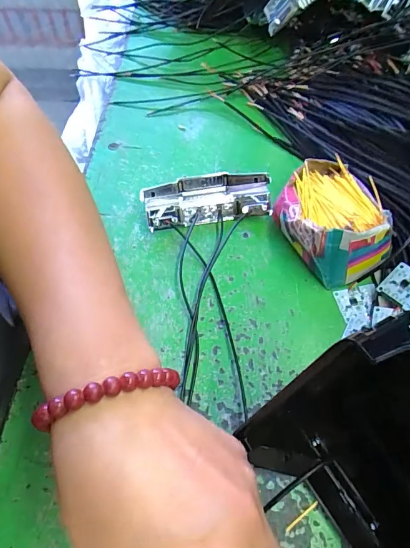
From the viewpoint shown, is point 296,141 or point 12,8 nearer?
point 296,141

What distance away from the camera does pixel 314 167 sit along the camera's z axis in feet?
0.996

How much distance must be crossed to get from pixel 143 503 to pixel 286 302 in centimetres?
16.4

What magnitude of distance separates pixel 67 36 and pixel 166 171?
24.98 inches

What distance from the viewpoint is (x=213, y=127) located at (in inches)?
14.25

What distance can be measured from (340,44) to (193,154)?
174 millimetres

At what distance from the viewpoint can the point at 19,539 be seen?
0.659ft

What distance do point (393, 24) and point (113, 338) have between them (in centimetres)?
37.0

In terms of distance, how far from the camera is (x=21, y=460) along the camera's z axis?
22.0 centimetres

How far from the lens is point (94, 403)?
0.510ft

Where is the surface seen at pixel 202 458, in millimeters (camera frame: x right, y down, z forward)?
(-1, 75, 156)

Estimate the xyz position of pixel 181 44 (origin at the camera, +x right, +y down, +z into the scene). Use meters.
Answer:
(-0.025, -0.249, 0.417)

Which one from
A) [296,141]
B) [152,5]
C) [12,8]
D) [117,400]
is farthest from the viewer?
[12,8]

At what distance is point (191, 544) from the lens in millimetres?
134

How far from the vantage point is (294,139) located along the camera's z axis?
0.349 metres

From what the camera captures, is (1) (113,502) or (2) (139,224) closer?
(1) (113,502)

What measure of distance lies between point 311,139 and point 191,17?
227 mm

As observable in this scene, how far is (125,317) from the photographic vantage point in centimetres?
19.1

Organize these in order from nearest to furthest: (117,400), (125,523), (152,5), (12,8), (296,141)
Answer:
(125,523), (117,400), (296,141), (152,5), (12,8)

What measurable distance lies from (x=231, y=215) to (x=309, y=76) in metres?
0.176

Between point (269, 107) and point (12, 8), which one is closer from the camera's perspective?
point (269, 107)

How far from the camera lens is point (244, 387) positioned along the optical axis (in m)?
0.241

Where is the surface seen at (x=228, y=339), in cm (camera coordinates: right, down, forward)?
(1.6, 4.4, 25.6)
